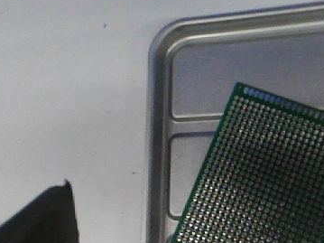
If you want to line up with the circuit board located at (270, 197), is it a left or a right move?
right

how far till the fingertips are even with the circuit board located at (270, 197)
[metres] Round it. Digits only.
0.06

